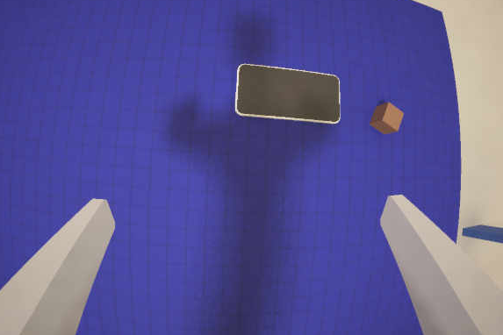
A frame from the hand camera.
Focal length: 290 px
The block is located 37.0 cm from the end effector's fingertips.
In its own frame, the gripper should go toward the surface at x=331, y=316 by 14.1 cm to the right and 36.5 cm down.
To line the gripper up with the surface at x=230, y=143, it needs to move 2.1 cm to the left.
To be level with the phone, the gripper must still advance 32.0 cm.
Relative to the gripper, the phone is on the right.
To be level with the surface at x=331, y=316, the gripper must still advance 14.1 cm.
